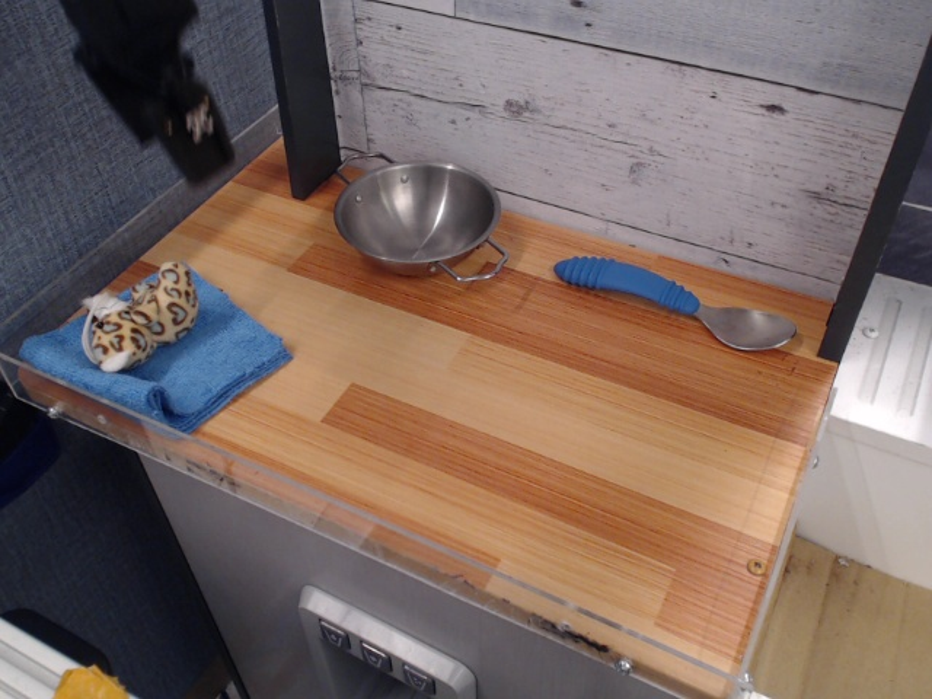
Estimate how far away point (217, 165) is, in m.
0.424
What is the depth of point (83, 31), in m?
0.380
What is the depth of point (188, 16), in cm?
39.2
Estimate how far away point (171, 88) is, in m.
0.366
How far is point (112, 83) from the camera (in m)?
0.430
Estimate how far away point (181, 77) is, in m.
0.367
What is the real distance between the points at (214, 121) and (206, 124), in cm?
1.3
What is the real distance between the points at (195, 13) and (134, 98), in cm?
6.9
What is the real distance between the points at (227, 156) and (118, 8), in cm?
7.9
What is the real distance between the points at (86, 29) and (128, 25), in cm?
1.7
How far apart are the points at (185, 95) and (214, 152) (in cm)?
4.4
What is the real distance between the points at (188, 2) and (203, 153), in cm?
6.6
